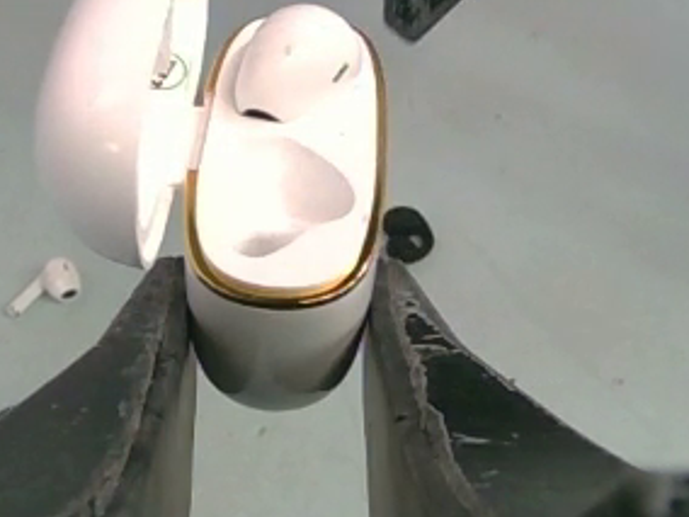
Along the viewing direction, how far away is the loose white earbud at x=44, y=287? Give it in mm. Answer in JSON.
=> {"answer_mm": 435}
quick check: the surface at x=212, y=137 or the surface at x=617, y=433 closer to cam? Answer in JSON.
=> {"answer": "surface at x=212, y=137"}
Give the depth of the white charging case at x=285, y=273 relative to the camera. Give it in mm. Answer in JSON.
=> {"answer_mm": 114}
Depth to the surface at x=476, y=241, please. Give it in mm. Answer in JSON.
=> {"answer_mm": 464}
